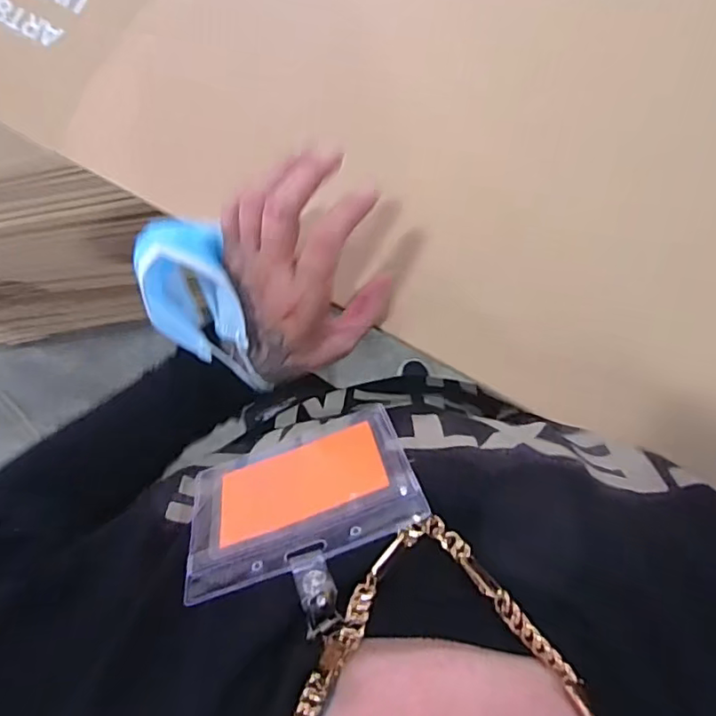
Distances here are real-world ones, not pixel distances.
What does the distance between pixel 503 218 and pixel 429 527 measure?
0.315 meters

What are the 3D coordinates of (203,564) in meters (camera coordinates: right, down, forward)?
(-0.063, 0.084, 0.233)

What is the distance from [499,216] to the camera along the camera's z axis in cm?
47.7

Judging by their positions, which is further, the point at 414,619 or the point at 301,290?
the point at 301,290

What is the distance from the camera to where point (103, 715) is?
192mm

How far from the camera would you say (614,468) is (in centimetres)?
30.5

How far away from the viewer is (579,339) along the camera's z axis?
0.452 metres

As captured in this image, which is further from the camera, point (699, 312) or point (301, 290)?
point (699, 312)

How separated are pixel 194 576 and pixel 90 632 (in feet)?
0.137

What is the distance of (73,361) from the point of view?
58.05 inches

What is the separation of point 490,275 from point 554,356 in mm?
85

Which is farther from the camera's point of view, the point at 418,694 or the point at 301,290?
the point at 301,290

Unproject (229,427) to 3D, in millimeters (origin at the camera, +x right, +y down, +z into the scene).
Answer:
(-87, 47, 385)

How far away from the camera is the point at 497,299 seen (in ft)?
1.594

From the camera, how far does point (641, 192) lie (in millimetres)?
424

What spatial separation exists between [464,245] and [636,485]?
26.1cm

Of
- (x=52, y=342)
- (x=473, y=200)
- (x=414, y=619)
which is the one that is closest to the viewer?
(x=414, y=619)

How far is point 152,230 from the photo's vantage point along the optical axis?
33.8cm

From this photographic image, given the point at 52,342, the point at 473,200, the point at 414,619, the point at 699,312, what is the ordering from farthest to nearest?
the point at 52,342
the point at 473,200
the point at 699,312
the point at 414,619

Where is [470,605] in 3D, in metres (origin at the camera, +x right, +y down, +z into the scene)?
(0.041, 0.091, 0.216)

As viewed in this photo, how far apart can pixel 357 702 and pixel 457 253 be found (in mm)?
372

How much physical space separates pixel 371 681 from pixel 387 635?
0.016 m

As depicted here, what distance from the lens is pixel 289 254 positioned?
0.319m
